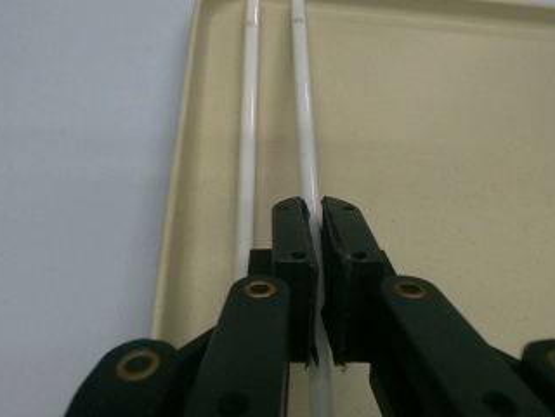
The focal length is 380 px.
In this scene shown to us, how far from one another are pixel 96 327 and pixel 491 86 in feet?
0.70

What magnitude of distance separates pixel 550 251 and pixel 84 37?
229 mm

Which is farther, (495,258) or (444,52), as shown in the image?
(444,52)

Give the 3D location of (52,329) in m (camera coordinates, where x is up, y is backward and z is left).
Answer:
(-0.036, -0.111, 0.067)

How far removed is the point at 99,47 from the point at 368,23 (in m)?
0.14

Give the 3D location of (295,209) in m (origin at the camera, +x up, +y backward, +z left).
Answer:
(0.000, -0.098, -0.005)

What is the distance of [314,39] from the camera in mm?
200

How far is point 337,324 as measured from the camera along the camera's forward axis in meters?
0.08

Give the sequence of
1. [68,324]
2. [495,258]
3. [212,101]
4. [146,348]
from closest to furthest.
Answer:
[146,348], [68,324], [495,258], [212,101]

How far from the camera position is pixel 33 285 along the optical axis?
0.12m

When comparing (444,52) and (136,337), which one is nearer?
(136,337)

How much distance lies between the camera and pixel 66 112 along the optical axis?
0.16 metres

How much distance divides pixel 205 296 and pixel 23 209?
0.07 m

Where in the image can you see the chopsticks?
(300,131)

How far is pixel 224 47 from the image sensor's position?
7.36 inches

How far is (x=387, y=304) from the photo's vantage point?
2.69 inches

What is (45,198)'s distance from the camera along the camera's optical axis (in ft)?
0.44

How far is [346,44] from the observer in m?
0.20
